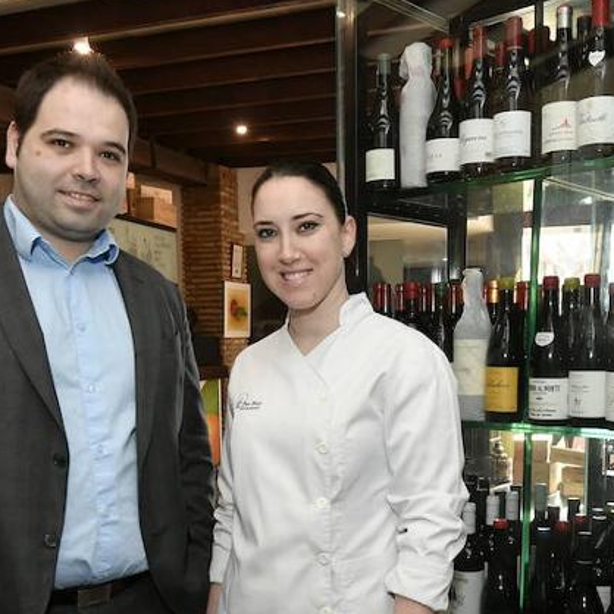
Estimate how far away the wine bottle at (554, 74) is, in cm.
171.7
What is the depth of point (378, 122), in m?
2.01
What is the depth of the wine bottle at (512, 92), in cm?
182.5
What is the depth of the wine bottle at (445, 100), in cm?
196.5
